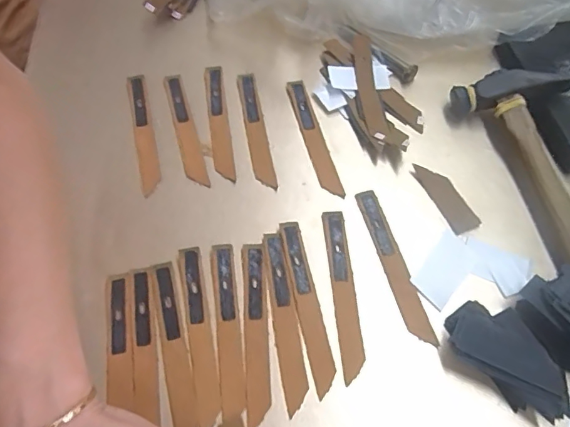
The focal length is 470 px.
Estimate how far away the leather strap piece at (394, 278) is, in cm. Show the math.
Edge pixels: (362, 192), (426, 341)
Real size ≈ 12.2 cm
Size in pixels = √((426 - 362)² + (341 - 192)²) = 162 px
Depth = focal length × real size / size in pixels = 470 × 12.2 / 162 = 35.4 cm
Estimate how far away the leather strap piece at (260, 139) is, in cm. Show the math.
Edge pixels: (243, 74), (267, 186)
Real size ≈ 10.1 cm
Size in pixels = √((267 - 243)² + (186 - 74)²) = 115 px
Depth = focal length × real size / size in pixels = 470 × 10.1 / 115 = 41.3 cm
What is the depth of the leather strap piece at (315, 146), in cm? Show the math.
Edge pixels: (291, 81), (335, 195)
Real size ≈ 10.6 cm
Size in pixels = √((335 - 291)² + (195 - 81)²) = 122 px
Depth = focal length × real size / size in pixels = 470 × 10.6 / 122 = 40.8 cm
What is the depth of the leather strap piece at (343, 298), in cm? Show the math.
Edge pixels: (332, 212), (355, 377)
Real size ≈ 12.1 cm
Size in pixels = √((355 - 332)² + (377 - 212)²) = 167 px
Depth = focal length × real size / size in pixels = 470 × 12.1 / 167 = 34.1 cm
